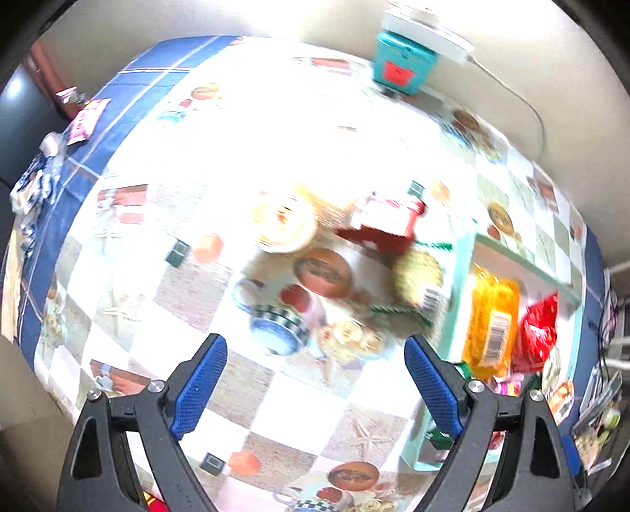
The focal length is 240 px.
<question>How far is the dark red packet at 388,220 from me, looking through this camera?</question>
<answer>17.4 cm</answer>
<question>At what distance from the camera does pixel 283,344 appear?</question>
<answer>19.0 cm</answer>
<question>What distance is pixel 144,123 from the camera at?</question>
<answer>22.6 cm</answer>
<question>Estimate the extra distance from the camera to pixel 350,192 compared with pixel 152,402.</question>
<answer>12.8 cm</answer>
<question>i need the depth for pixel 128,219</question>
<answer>19.9 cm</answer>
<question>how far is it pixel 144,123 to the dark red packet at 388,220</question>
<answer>33.8 cm</answer>
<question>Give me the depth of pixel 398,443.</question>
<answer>17.8 cm</answer>
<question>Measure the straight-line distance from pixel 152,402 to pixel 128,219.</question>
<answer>22.3 cm</answer>
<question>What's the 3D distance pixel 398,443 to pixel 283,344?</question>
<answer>14.9 cm</answer>
